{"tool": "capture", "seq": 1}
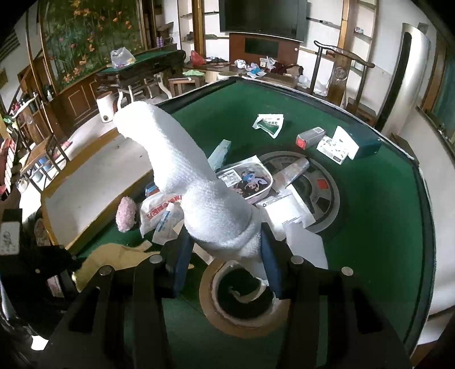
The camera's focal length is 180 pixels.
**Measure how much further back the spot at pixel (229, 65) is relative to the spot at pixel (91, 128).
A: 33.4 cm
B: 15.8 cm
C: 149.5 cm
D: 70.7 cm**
A

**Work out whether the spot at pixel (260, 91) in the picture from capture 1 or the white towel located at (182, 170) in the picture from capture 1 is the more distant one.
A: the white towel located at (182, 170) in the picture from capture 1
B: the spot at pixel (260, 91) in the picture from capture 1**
B

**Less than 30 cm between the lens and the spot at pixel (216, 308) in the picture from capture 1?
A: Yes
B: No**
A

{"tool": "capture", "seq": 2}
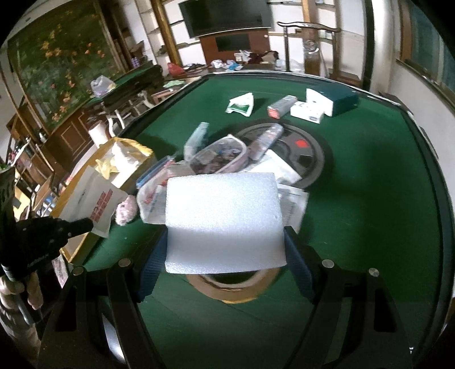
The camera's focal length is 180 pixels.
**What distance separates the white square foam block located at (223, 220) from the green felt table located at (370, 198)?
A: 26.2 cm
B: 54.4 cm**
A

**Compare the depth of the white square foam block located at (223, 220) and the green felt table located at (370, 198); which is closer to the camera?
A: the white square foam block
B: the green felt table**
A

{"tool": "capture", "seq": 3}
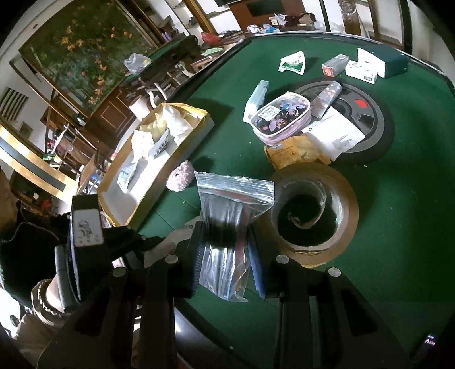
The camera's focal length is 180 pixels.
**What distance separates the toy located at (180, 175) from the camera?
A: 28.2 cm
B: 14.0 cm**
A

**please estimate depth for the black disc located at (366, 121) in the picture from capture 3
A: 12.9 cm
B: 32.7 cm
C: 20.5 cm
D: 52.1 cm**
C

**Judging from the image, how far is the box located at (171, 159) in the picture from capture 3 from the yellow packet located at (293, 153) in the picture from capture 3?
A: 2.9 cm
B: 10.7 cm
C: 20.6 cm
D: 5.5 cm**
C

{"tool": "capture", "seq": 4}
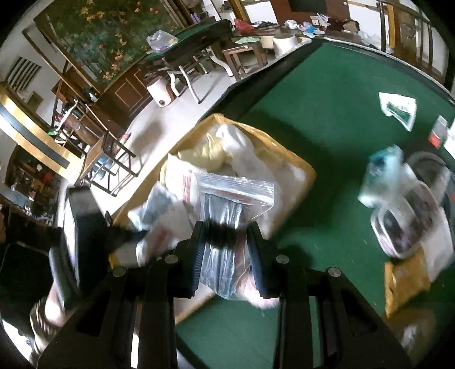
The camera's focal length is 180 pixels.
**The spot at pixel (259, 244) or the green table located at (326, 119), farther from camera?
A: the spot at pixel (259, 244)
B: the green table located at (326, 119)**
B

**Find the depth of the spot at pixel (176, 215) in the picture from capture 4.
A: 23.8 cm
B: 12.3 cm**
A

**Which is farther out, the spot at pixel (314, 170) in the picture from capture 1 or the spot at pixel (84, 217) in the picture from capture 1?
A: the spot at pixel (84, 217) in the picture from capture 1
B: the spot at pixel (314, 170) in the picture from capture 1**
B

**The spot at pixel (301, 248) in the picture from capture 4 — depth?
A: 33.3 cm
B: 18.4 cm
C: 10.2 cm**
B

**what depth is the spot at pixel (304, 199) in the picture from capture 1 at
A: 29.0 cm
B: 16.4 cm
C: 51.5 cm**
A

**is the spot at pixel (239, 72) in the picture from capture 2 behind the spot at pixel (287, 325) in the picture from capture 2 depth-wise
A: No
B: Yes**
B

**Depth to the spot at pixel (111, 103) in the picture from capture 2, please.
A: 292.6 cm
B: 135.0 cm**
B

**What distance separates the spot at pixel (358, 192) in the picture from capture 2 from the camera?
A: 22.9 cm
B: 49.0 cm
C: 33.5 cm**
A

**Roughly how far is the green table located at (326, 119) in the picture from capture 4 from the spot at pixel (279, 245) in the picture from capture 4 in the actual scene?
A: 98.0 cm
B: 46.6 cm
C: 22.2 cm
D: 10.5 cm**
C

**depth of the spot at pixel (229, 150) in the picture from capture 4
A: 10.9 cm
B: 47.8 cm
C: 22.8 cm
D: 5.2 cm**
C

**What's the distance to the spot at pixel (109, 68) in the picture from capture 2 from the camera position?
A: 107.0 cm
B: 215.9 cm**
B

